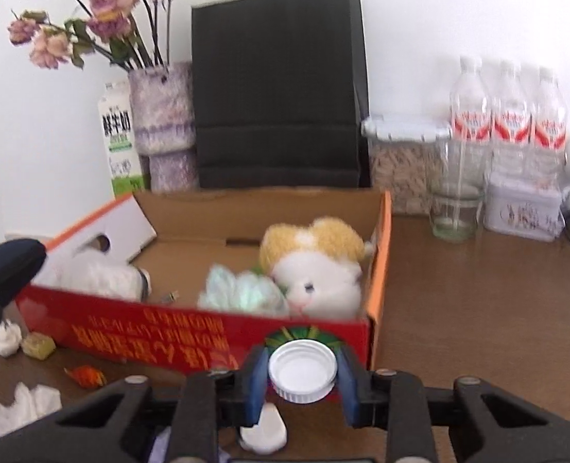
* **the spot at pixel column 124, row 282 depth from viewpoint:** 30 centimeters
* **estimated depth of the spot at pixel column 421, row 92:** 55 centimeters
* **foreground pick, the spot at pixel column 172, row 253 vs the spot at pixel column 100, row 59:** The spot at pixel column 172, row 253
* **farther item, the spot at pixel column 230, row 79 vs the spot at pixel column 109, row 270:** The spot at pixel column 230, row 79
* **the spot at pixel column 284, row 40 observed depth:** 48 centimeters
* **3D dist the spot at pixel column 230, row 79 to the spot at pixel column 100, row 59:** 41 centimeters
